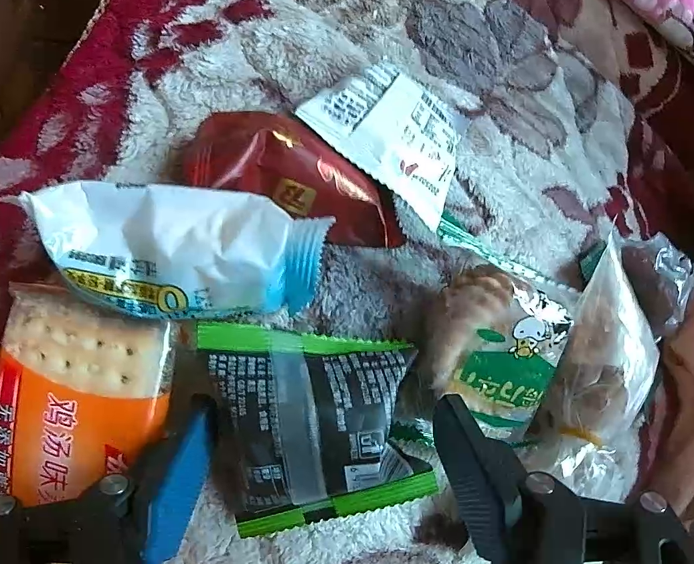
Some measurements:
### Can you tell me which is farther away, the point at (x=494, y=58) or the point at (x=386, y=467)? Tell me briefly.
Probably the point at (x=494, y=58).

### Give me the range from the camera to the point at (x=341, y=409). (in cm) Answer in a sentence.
It's roughly 9.4cm from the lens.

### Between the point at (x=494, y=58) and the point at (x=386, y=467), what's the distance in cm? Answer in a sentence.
I'd say 24.1cm.

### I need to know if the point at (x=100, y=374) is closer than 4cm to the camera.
No

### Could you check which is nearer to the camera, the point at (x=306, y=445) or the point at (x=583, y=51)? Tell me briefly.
Should be the point at (x=306, y=445).

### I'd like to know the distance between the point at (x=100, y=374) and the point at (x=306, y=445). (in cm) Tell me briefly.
Approximately 5.9cm.

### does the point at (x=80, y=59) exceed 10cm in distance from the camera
Yes

